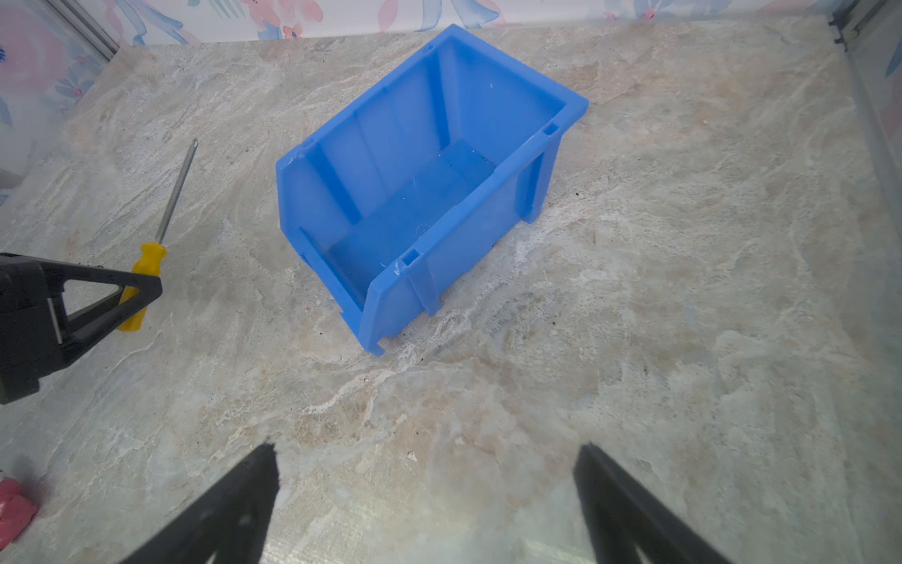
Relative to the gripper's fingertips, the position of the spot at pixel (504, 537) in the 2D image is lower.
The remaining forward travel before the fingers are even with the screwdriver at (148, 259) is 0.179 m.
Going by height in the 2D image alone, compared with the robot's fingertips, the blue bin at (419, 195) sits higher.
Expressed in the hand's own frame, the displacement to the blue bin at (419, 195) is 0.007 m to the left, 0.005 m up and 0.304 m forward.
